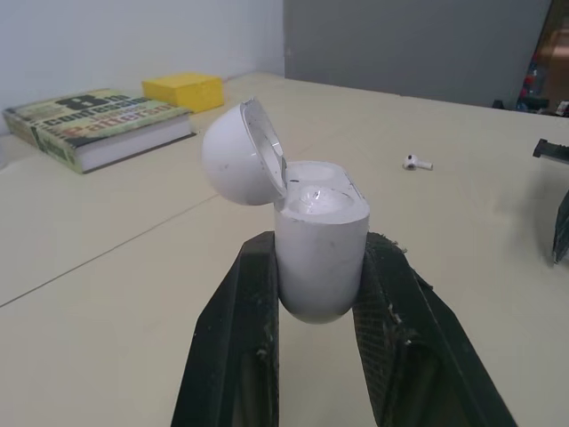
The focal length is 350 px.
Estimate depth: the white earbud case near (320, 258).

About 7.0 centimetres.

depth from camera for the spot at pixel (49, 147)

Roughly 42.8 centimetres.

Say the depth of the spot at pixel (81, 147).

I'd say 38.3 centimetres.

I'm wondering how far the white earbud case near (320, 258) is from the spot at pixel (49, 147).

Looks like 47.6 centimetres.

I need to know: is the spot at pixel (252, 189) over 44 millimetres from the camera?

yep

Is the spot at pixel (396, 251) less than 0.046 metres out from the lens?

nope

